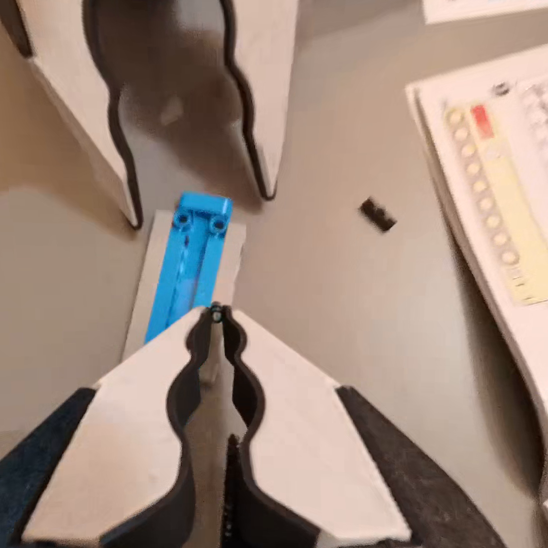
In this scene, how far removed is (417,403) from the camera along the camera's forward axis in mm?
165

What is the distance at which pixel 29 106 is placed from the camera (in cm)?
19.5

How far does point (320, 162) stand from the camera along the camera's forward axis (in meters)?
0.194

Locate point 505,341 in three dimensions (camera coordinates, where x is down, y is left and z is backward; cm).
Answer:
(3.0, -9.3, -17.4)

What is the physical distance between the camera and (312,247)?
0.599ft

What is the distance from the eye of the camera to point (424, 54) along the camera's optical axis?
0.687ft

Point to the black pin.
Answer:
(215, 313)

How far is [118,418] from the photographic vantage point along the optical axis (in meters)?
0.078

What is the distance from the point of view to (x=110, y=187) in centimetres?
16.1

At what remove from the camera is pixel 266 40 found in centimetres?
14.8
